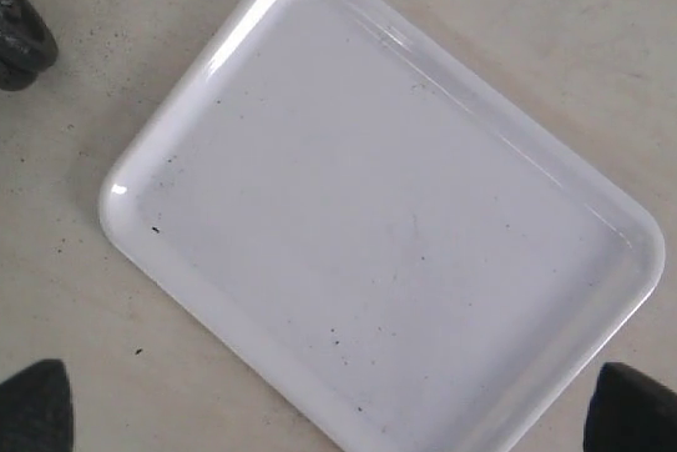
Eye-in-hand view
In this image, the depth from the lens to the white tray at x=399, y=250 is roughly 13 in.
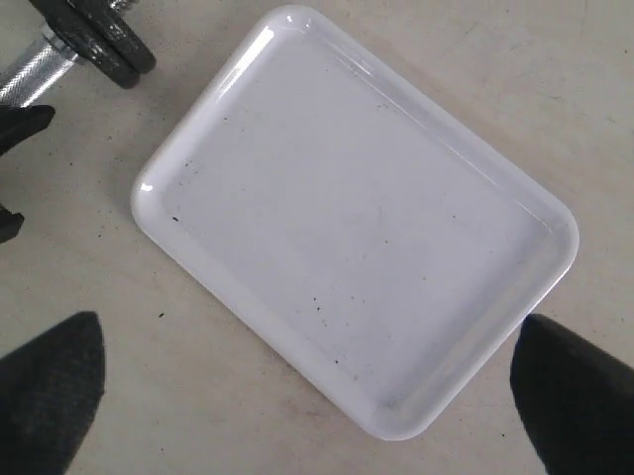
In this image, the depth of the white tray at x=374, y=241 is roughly 13 in.
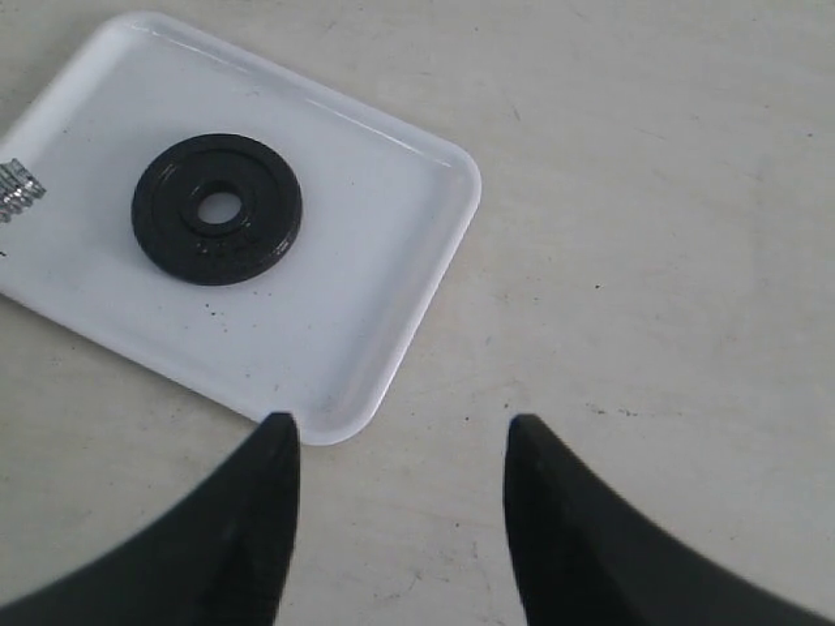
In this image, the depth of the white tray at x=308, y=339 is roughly 14 in.
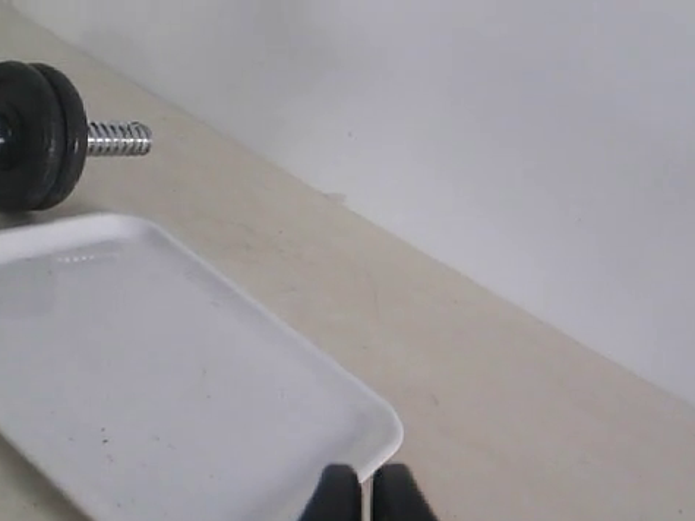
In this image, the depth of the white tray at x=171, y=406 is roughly 15 in.
